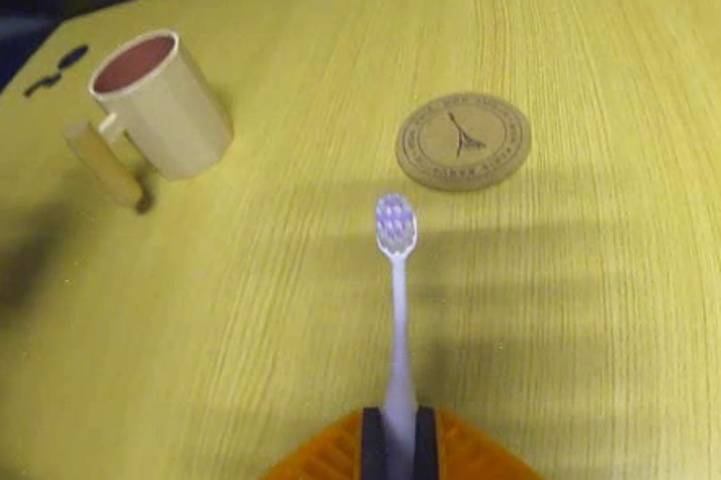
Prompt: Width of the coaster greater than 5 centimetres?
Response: yes

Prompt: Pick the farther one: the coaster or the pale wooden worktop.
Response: coaster

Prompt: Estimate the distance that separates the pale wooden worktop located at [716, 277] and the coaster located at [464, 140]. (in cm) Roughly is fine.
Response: 19

